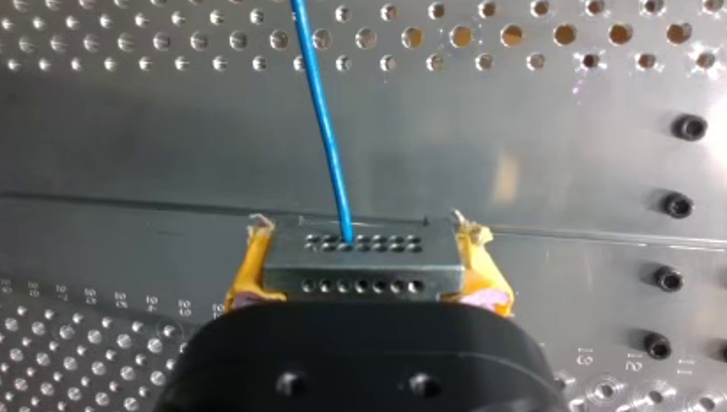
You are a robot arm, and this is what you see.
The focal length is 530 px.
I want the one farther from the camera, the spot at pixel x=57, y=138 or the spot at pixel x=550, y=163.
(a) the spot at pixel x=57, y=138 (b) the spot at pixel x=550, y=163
a
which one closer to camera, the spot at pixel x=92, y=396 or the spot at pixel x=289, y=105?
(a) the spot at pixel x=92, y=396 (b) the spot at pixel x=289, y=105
b
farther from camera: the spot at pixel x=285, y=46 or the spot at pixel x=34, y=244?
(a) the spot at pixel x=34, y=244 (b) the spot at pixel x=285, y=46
a
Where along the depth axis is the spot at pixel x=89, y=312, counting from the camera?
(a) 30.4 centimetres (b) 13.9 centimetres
a
